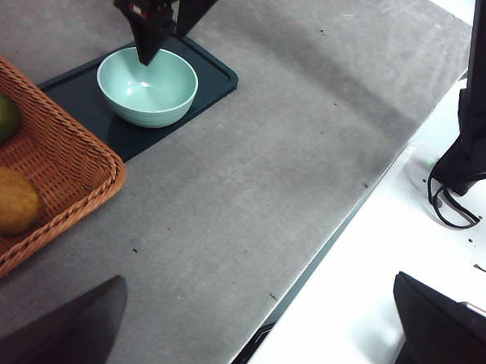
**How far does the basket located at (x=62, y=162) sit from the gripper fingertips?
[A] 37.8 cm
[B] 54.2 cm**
A

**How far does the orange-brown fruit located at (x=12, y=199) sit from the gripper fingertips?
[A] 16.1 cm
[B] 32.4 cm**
B

